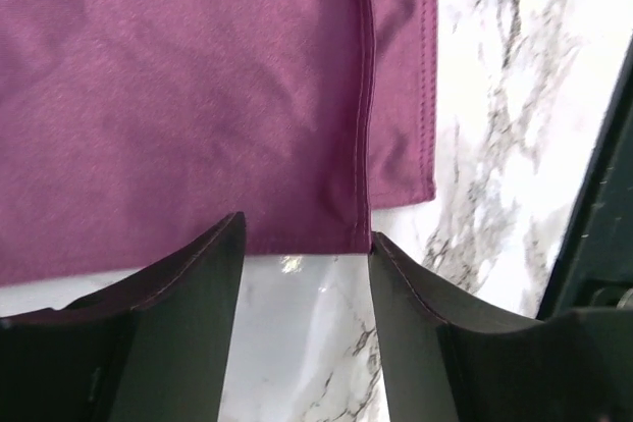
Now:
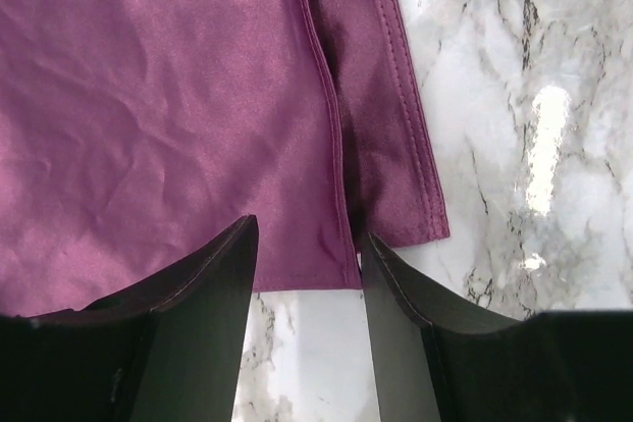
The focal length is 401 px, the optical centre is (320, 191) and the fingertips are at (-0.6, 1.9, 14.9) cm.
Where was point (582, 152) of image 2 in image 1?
[523, 141]
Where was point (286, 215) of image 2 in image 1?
[290, 164]
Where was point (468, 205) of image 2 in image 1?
[444, 174]
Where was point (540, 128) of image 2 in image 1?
[503, 117]
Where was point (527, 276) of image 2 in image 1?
[472, 238]
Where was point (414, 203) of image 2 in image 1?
[410, 166]
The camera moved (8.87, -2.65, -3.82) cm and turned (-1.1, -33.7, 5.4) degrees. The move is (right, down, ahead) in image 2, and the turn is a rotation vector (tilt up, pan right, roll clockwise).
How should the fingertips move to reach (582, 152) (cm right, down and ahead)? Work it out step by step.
Match in image 1: (523, 141)
Lens distortion: small
With the camera's turn undone = (523, 141) rotated by (1.1, 33.7, -5.4) degrees = (1018, 38)
Shift in x = 1018 - 582 = 436 px
Pixels from centre = 1018 - 320 = 698 px
Depth = (focal length * move right - pixels from centre * move ahead) / shift = (401 * 8.87 - 698 * (-3.82)) / 436 = (3556.87 - (-2666.36)) / 436 = 6223.23 / 436 = 14.3 cm
Right of the camera ~ 9.5 cm
Down from the camera ~ -1.4 cm
From the fingertips = (right, down, depth) - fingertips = (9.5, -1.4, 14.3) - (-0.6, 1.9, 14.9) = (10.1, -3.3, -0.6) cm
Between the fingers? no
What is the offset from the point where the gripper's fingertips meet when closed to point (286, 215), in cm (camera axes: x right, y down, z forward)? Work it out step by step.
Match in image 1: (290, 164)
Lens distortion: small
With the camera's turn undone = (290, 164) rotated by (1.1, 33.7, -5.4) degrees = (542, 142)
Shift in x = 542 - 286 = 256 px
Pixels from centre = 542 - 320 = 222 px
Depth = (focal length * move right - pixels from centre * move ahead) / shift = (401 * 8.87 - 222 * (-3.82)) / 256 = (3556.87 - (-848.04)) / 256 = 4404.91 / 256 = 17.2 cm
Right of the camera = (x - centre x) * depth / focal length = (286 - 320) * 17.2 / 401 = -1.5 cm
Down from the camera = (y - centre y) * depth / focal length = (215 - 191) * 17.2 / 401 = 1.0 cm
From the fingertips = (right, down, depth) - fingertips = (-1.5, 1.0, 17.2) - (-0.6, 1.9, 14.9) = (-0.9, -0.9, 2.3) cm
Between the fingers? no
